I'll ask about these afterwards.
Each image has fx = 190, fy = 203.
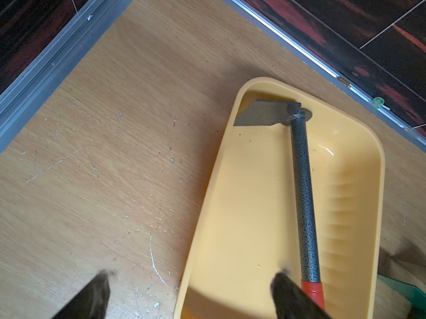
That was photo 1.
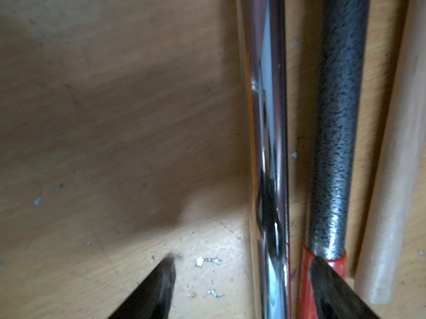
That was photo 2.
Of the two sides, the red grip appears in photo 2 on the right.
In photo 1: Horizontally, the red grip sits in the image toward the right.
